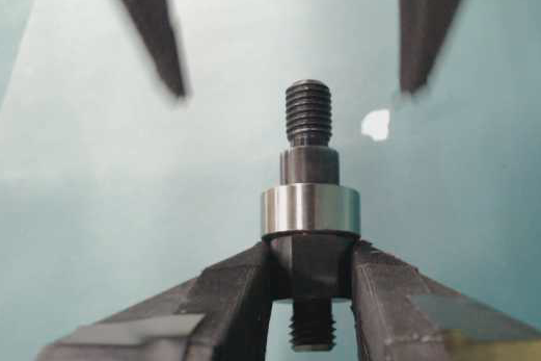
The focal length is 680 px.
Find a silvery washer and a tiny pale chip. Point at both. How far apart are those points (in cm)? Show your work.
Silvery washer: at (308, 211), depth ≈ 15.5 cm
Tiny pale chip: at (377, 123), depth ≈ 27.5 cm
Gap across the image ≈ 4.8 cm
Depth gap = 27.5 - 15.5 = 12.0 cm
Straight-line distance = √(gap across the image² + depth gap²) = √(4.8² + 12.0²) = 12.9 cm
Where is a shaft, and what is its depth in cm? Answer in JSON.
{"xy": [308, 115], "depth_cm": 16.2}
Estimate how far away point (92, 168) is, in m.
0.28
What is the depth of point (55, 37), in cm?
31.8
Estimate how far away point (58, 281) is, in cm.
25.6
